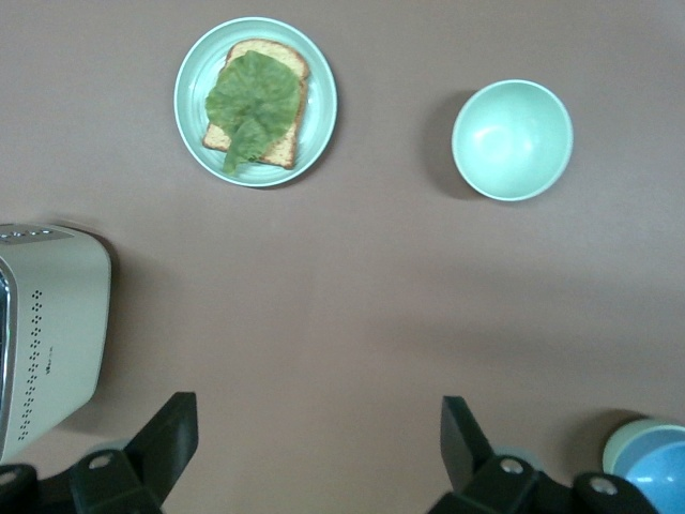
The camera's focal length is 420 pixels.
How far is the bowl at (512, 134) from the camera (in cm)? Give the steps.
True size ≈ 13.6 cm
Opposite edges: (512, 79), (512, 200)
Size in the image = 200 - 79 = 121 px
Distance from the camera = focal length · true size / size in the image = 420 · 13.6 / 121 = 47.2 cm
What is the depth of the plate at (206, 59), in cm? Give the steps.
True size ≈ 19.9 cm
Opposite edges: (174, 102), (336, 102)
Size in the image = 336 - 174 = 162 px
Distance from the camera = focal length · true size / size in the image = 420 · 19.9 / 162 = 51.6 cm
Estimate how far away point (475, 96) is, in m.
0.473
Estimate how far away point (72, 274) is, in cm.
47.4
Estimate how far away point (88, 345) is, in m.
0.520
